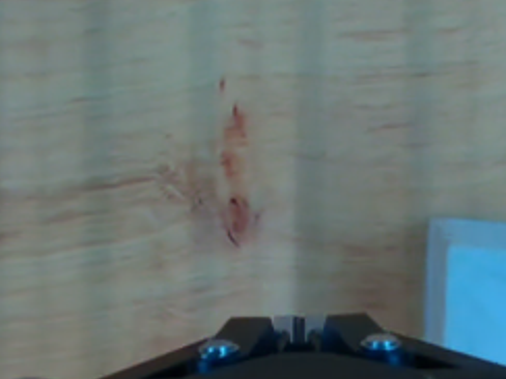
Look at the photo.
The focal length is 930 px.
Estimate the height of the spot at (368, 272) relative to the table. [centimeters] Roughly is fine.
0 centimeters

